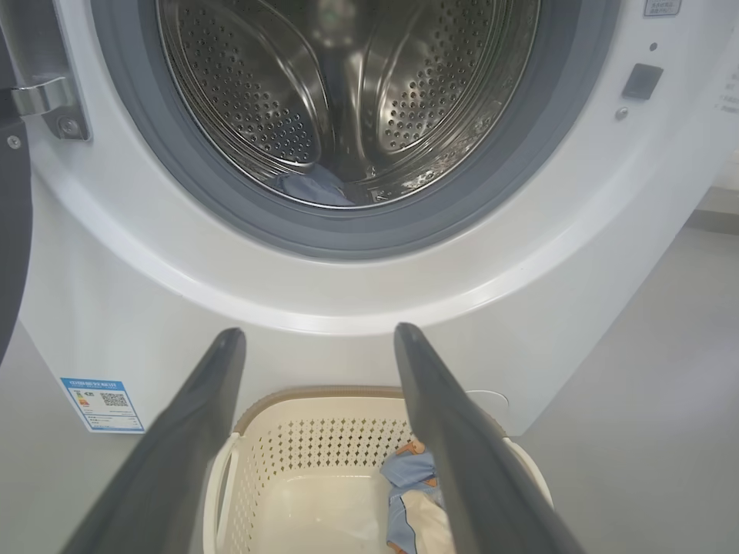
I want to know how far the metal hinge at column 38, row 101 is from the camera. About 21.0 cm
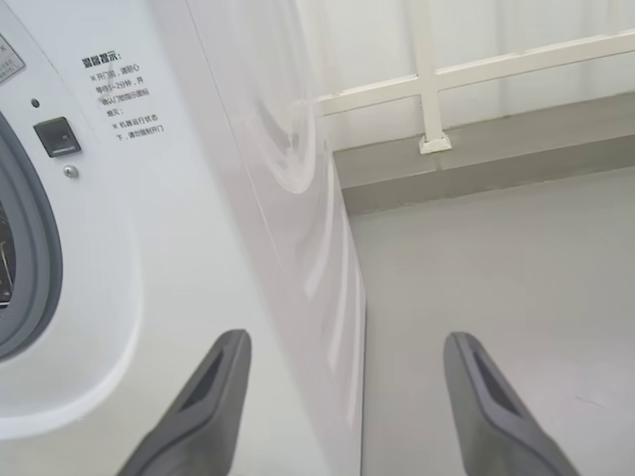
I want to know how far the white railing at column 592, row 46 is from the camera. About 108.7 cm
